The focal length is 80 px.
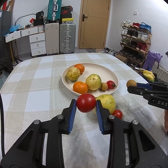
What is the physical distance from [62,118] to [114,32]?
132.95 inches

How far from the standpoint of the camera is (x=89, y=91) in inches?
10.87

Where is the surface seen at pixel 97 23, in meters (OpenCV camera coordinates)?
(0.506, -2.389, 2.449)

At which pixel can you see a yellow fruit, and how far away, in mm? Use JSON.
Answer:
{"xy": [107, 101], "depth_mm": 178}

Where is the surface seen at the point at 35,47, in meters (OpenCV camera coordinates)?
(-1.295, -0.941, 1.626)

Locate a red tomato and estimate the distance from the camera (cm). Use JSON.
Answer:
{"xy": [86, 102], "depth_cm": 11.5}

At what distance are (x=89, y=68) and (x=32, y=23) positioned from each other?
101.62 inches

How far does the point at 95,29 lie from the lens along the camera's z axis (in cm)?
261.6

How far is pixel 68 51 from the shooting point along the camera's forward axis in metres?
2.040

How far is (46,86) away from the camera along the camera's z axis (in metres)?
0.285

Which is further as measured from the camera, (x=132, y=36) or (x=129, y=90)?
(x=132, y=36)

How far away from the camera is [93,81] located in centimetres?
25.1

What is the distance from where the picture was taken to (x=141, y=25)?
38.80 inches

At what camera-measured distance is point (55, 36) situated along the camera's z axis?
1.650m

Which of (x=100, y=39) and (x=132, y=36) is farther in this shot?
(x=100, y=39)

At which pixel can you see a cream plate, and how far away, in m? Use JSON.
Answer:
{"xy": [105, 72], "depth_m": 0.368}

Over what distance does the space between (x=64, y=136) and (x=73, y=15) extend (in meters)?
3.240

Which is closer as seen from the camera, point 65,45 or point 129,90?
point 129,90

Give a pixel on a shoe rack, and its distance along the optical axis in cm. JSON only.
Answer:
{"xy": [134, 42], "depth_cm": 144.0}

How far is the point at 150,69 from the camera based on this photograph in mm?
786

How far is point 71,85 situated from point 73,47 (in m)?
2.030
